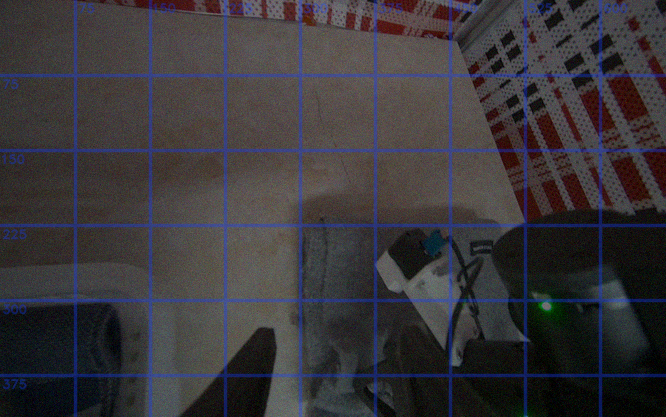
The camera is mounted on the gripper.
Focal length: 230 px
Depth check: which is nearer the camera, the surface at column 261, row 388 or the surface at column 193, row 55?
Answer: The surface at column 261, row 388 is closer to the camera.
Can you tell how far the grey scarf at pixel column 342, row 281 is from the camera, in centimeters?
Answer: That's 25.8 cm.
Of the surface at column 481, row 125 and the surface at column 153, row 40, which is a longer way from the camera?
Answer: The surface at column 481, row 125 is the farther one.
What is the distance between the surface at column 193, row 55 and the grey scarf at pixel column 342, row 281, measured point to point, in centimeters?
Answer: approx 31.4 cm
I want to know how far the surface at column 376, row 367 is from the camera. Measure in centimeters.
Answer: About 20.3 cm from the camera.
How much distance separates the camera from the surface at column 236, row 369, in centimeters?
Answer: The camera is 7.0 cm from the surface at column 236, row 369.
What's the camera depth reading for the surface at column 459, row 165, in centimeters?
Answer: 41.5 cm, roughly.
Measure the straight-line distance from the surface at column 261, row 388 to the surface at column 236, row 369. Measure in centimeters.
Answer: Around 1.3 cm.
